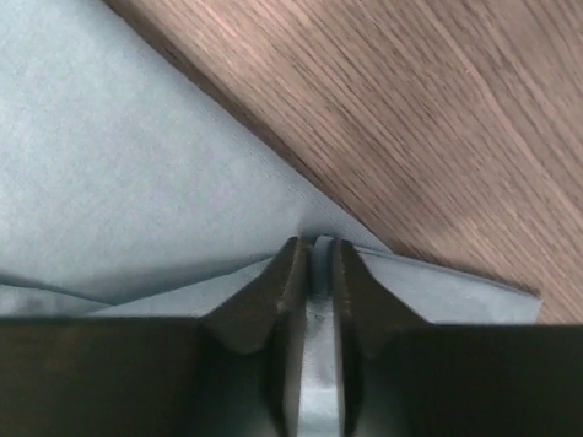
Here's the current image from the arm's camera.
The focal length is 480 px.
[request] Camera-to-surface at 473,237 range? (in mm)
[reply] The depth is 152 millimeters.
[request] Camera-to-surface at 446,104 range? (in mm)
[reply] The depth is 131 millimeters.
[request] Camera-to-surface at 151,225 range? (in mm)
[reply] The depth is 154 millimeters.
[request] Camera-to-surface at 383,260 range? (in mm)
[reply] The depth is 154 millimeters.
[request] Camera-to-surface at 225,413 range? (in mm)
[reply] The depth is 52 millimeters.
